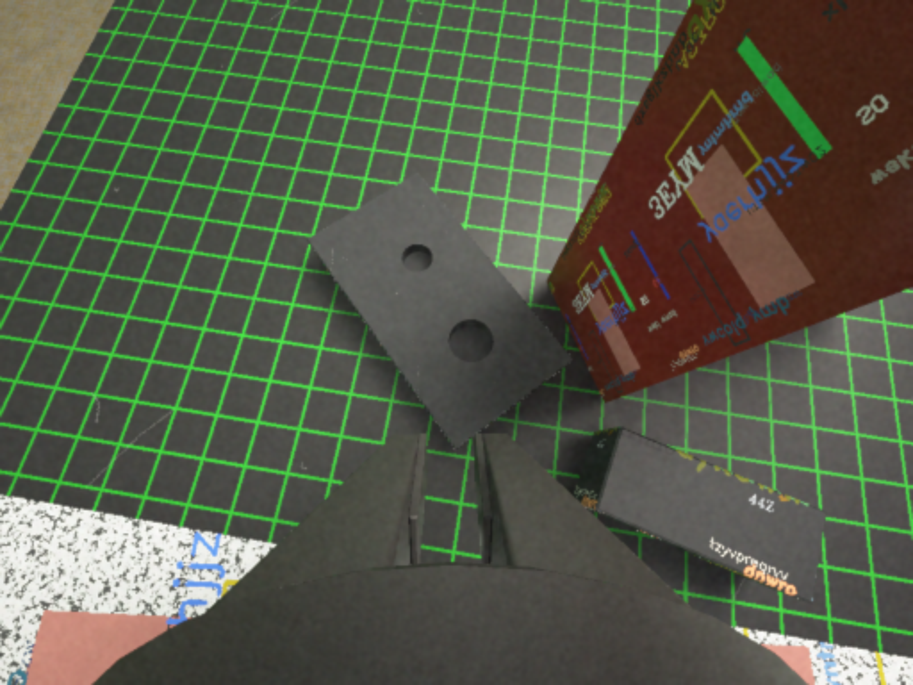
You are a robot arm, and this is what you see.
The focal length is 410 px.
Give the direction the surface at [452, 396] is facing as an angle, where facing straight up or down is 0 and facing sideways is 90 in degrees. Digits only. 0
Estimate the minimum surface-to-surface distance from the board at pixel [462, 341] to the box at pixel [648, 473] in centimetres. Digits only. 2.7
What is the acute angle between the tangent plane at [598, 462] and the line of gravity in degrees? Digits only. 0
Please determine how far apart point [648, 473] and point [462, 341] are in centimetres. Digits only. 8.1
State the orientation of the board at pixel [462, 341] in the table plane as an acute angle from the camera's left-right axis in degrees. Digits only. 54
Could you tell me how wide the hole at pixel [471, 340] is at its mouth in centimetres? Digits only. 1.7
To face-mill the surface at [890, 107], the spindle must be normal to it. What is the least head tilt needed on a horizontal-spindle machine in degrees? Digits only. 0
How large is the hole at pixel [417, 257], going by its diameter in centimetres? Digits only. 1.3
